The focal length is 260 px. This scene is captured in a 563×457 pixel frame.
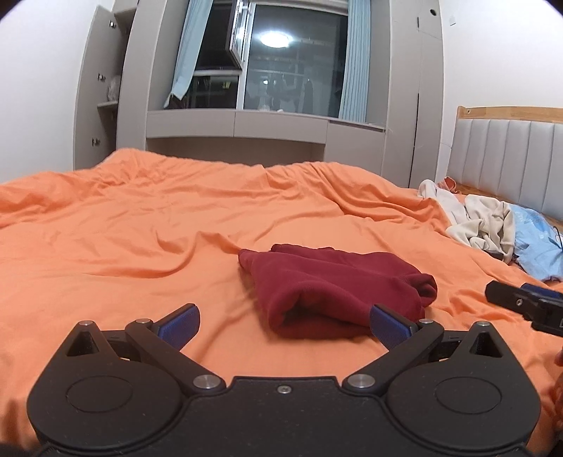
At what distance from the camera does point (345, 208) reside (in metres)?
0.942

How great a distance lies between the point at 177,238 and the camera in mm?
516

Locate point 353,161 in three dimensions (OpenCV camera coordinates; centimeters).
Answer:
(50.6, -61.7, 188.3)

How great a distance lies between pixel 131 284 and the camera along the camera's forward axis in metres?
0.301

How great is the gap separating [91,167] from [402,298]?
2350 mm

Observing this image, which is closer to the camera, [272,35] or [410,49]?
[410,49]

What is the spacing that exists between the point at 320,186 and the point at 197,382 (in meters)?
0.972

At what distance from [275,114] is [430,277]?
1725mm

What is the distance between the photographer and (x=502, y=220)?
24.33 inches

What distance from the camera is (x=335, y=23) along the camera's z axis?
210.4 cm

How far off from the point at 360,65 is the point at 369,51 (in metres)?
0.200

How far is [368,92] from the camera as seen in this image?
6.718 feet

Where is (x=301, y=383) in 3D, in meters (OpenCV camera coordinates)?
(0.004, 0.035, 0.060)

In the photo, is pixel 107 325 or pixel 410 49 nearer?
pixel 107 325

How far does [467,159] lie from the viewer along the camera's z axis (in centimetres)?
125.6

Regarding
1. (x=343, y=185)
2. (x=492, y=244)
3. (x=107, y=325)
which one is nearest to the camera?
(x=107, y=325)

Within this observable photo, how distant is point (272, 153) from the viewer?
6.396 feet

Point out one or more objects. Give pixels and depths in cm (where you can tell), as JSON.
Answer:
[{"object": "light blue cloth", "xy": [538, 243]}, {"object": "grey padded headboard", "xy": [510, 158]}, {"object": "orange bedsheet", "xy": [141, 229], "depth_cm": 56.2}]
